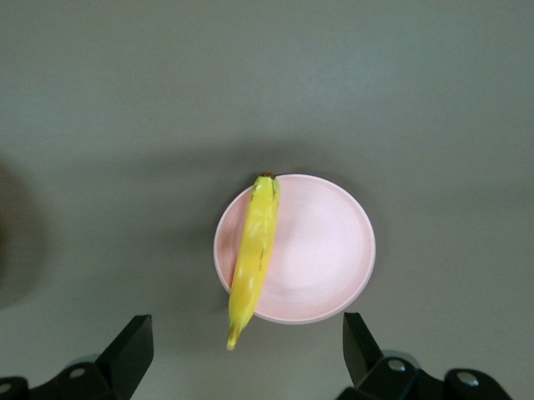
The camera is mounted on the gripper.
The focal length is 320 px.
Operator: How far in front of the end effector tip, along its axis, is the pink plate at column 321, row 250?
Robot: 0.248 m
Operator: Need the left-right offset of the pink plate at column 321, row 250 wrt the fingertips.
Robot: Right by 0.081 m
